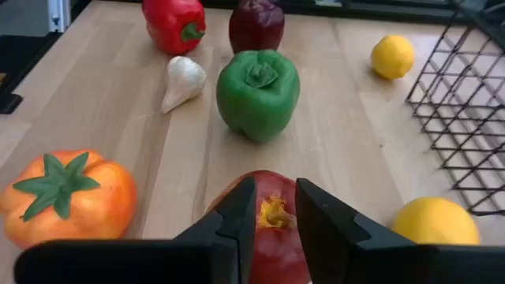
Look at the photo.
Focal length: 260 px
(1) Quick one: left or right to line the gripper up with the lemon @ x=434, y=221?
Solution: right
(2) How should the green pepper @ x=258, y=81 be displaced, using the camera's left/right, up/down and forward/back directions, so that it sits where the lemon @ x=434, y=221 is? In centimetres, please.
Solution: right by 12.6cm, then down by 10.9cm, then back by 3.9cm
